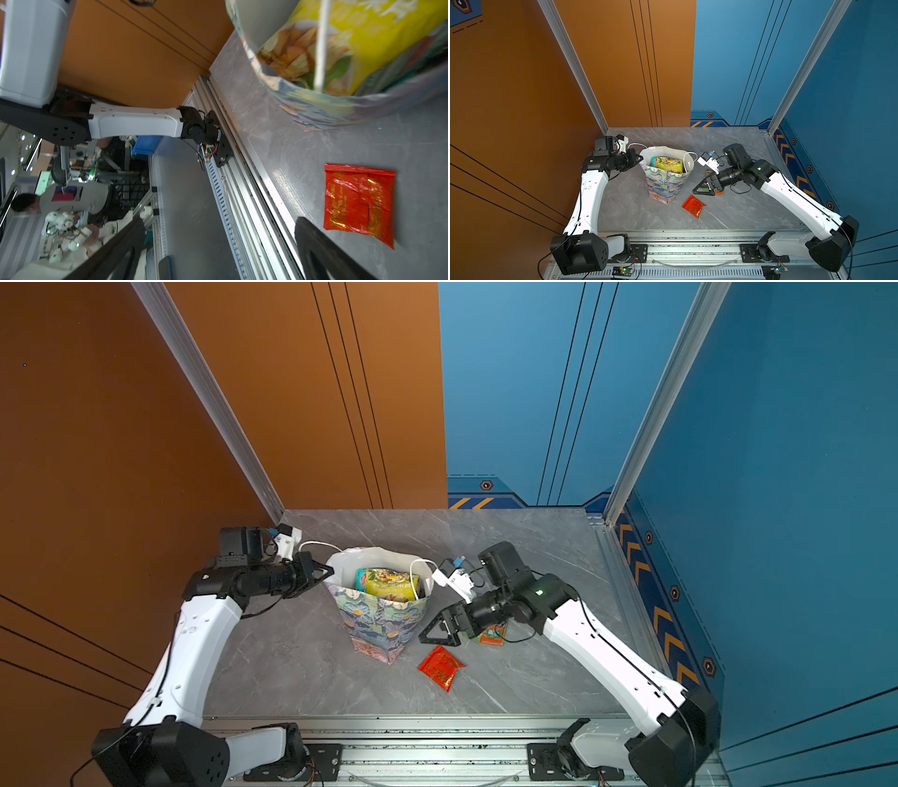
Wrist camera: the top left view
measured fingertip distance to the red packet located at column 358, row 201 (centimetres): 25.7
